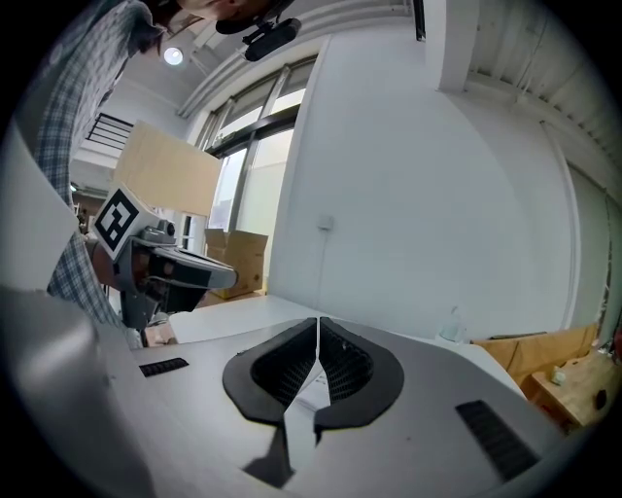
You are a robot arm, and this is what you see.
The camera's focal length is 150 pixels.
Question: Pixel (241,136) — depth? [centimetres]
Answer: ~172.5cm

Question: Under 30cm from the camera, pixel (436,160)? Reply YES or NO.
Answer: NO

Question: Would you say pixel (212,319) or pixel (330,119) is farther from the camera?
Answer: Pixel (330,119)

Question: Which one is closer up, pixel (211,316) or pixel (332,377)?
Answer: Pixel (332,377)

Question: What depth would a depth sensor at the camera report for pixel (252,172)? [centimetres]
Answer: ~167.1cm

